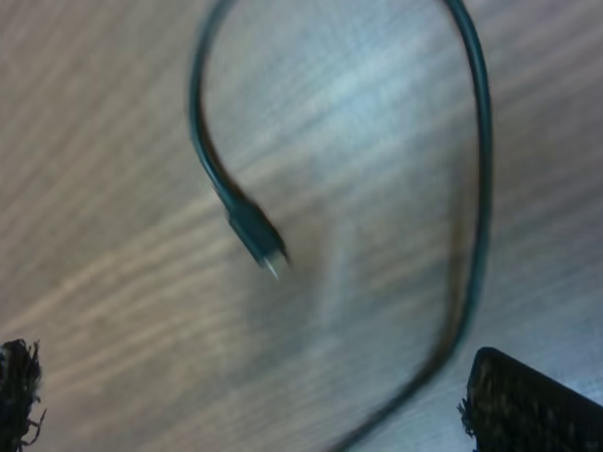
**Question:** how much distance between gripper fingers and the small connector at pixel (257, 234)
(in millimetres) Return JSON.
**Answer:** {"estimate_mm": 81}

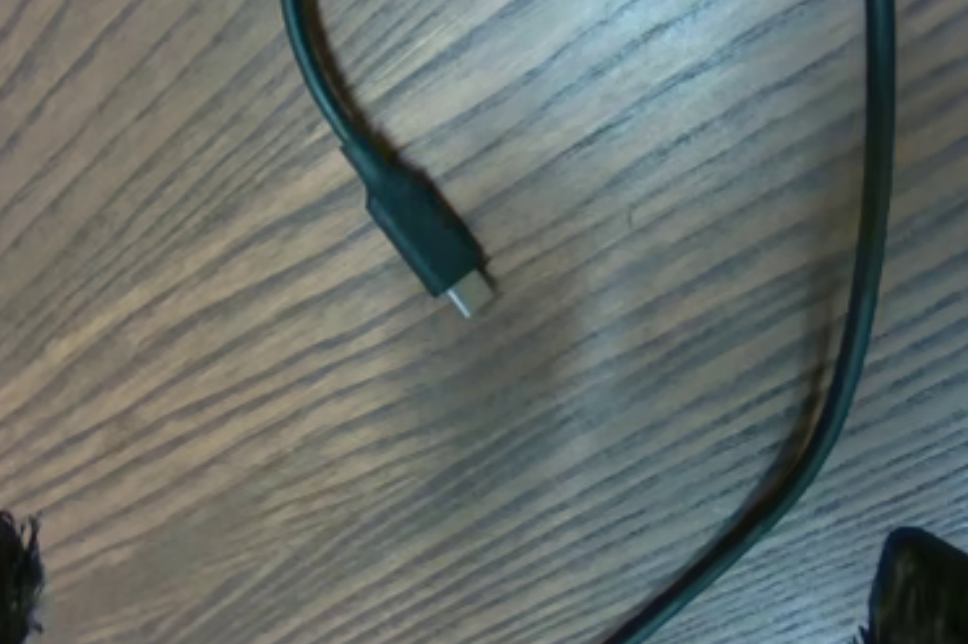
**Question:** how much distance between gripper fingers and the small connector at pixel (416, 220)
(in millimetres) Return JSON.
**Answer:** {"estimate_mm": 83}

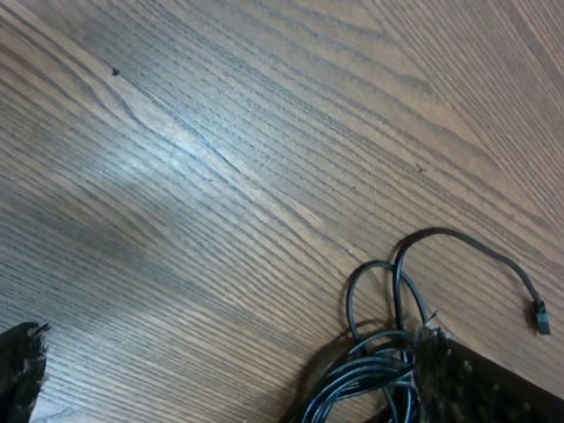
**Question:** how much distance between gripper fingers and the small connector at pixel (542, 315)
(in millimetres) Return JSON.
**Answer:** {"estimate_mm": 372}

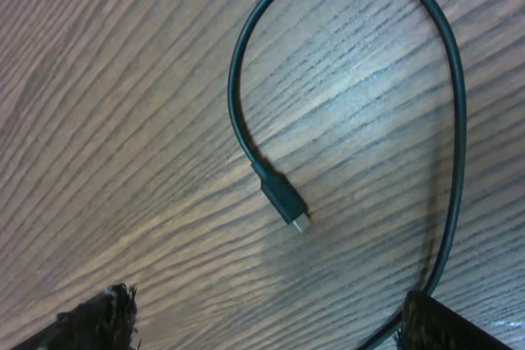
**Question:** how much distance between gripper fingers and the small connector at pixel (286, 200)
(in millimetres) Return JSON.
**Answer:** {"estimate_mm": 79}

